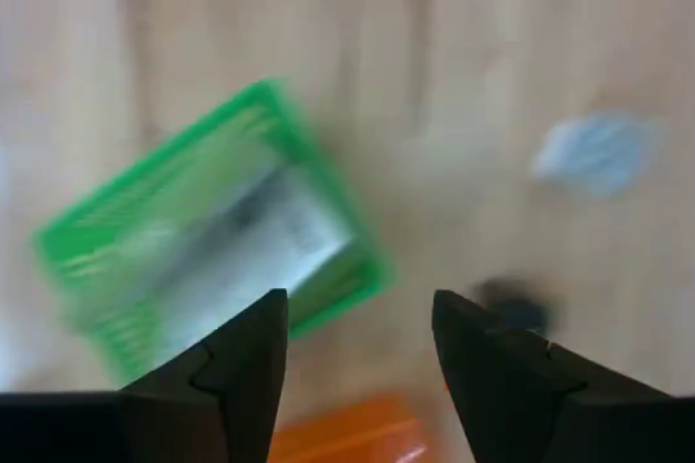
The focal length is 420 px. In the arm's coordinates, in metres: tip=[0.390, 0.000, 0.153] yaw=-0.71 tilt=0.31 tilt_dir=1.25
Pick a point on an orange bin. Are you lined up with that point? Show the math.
Orange bin: pixel (367, 432)
Where the gripper would land: (370, 246)
Error right in the picture ≈ -0.001 m
Error up in the picture ≈ -0.111 m
Picture right, in the arm's axes = (cos(yaw), sin(yaw)) = (cos(-0.71), sin(-0.71)) = (0.758, -0.652)
Picture up, in the arm's axes = (-sin(yaw), cos(yaw)) = (0.652, 0.758)
Move = error right × picture right + error up × picture up = -0.001 × (0.758, -0.652) + (-0.111) × (0.652, 0.758) = (-0.073, -0.083) m
Target = tip + move = (0.390, 0.000) + (-0.073, -0.083) = (0.317, -0.083) m
Length of the move = √((-0.073)² + (-0.083)²) = 0.111 m
Lined up (within 0.02 m)? 0.111 ≥ 0.02, so no
